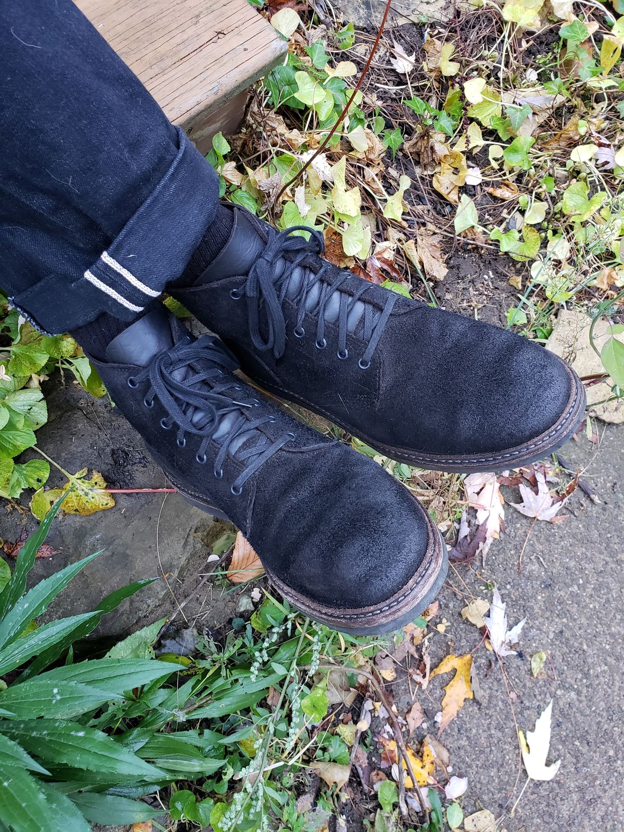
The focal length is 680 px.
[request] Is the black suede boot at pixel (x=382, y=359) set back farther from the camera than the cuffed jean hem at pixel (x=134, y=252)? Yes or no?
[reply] yes
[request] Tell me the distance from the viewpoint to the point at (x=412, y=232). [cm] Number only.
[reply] 70
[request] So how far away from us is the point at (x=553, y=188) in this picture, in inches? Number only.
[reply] 29
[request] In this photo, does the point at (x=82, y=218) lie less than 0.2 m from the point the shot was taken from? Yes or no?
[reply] no
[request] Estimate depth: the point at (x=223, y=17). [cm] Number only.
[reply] 55
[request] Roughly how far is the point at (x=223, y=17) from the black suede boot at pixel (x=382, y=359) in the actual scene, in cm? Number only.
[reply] 30
